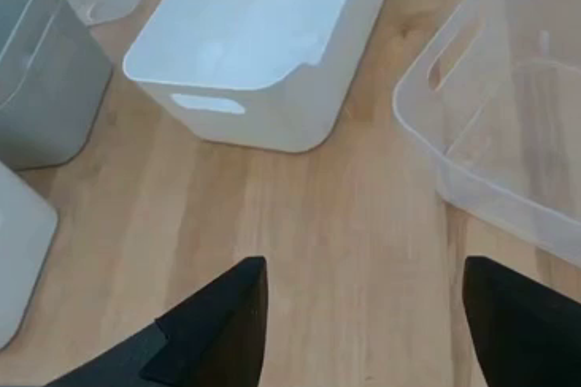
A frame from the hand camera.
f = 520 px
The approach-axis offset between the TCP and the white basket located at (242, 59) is 35.5 centimetres.
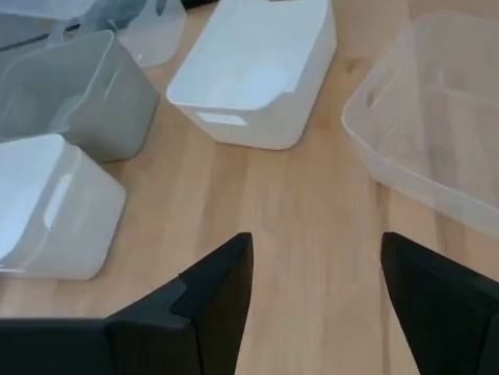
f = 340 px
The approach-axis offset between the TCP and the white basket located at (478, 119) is 22.5 centimetres.
